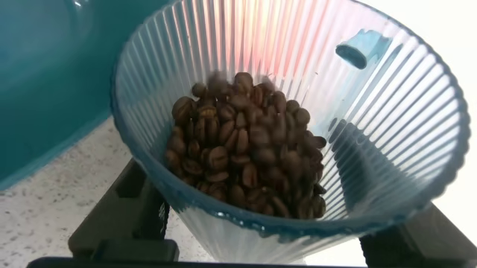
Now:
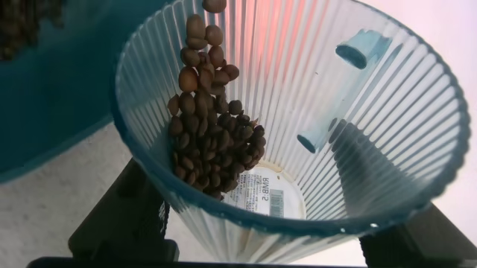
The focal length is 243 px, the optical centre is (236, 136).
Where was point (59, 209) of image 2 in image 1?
hidden
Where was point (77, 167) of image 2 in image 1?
[93, 187]
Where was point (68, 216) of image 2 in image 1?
hidden
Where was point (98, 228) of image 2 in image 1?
on the gripper
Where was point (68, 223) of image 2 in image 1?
hidden
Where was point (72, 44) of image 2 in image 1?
[64, 69]
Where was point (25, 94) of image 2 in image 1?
[17, 121]
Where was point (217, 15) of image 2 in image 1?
moved
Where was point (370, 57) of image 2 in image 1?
moved
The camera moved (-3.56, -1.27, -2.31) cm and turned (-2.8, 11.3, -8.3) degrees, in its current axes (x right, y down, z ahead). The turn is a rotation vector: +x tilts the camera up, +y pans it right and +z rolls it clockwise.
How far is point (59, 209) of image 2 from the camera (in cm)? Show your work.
In image 1: hidden, so can't triangulate
Depth ≈ 21.3 cm
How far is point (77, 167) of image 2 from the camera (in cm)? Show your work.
In image 1: (93, 187)
Lens distortion: small
Corrected for the turn = (93, 187) rotated by (2.8, -11.3, 8.3) degrees = (14, 154)
Parallax in x = 14 - 77 = -63 px
Pixels from centre = 14 - 236 = -222 px
Depth = (focal length · move right - pixels from centre · move ahead) / parallax = (243 · (-3.56) - (-222) · (-2.31)) / (-63) = (-865.08 - 512.82) / (-63) = -1377.9 / (-63) = 21.9 cm
